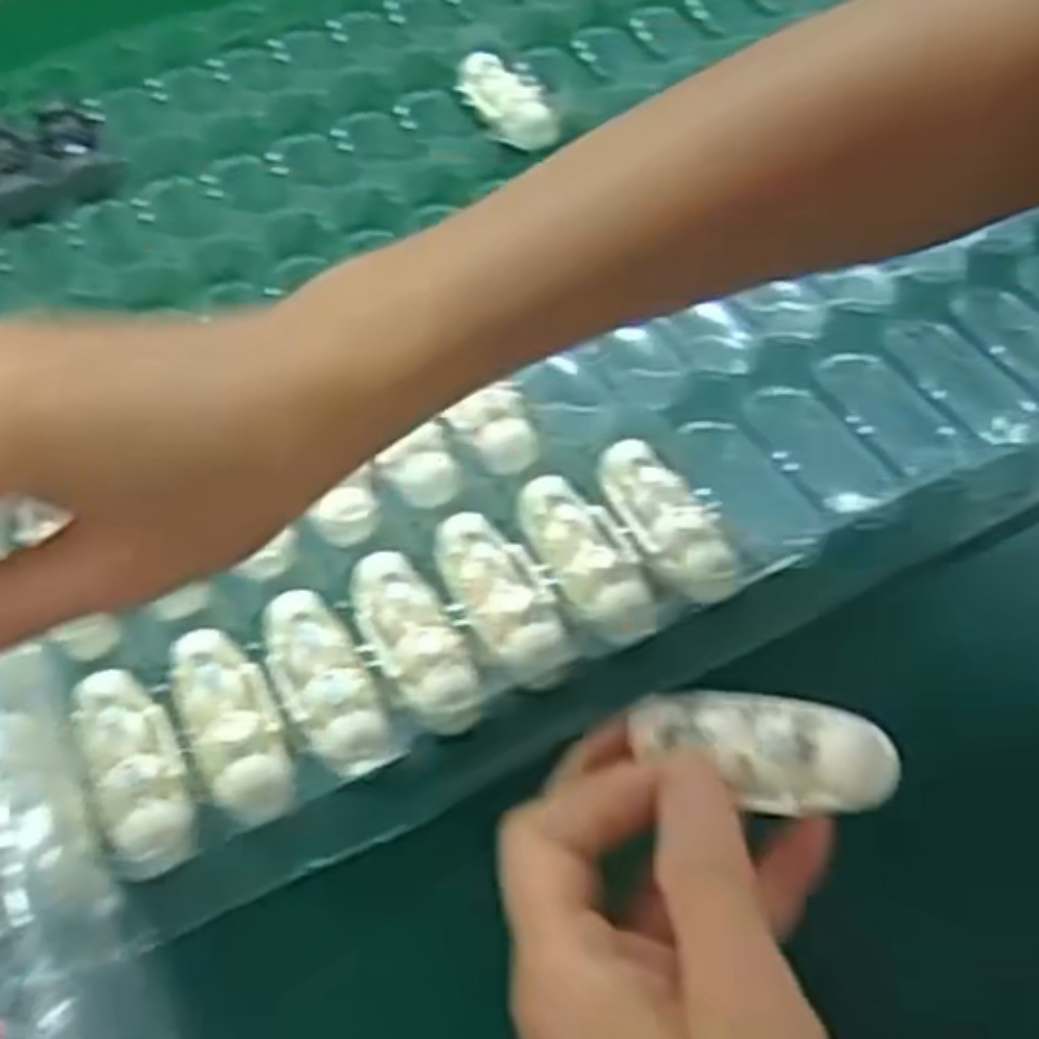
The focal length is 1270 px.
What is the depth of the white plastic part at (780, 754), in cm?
30.6
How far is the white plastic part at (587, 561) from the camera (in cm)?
41.3
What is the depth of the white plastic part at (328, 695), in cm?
38.9
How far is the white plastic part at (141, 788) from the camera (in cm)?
37.3
